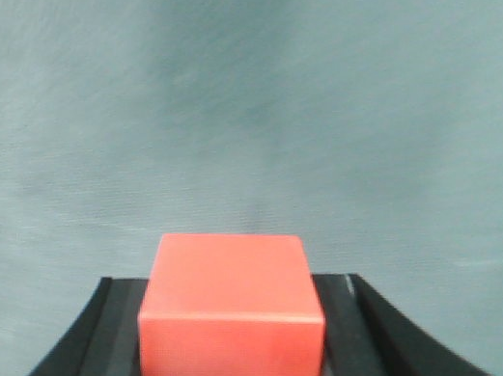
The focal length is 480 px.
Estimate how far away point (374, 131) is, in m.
0.215
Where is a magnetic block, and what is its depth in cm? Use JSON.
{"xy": [233, 334], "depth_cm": 8.8}
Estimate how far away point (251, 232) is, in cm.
22.3
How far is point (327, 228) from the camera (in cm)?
22.1
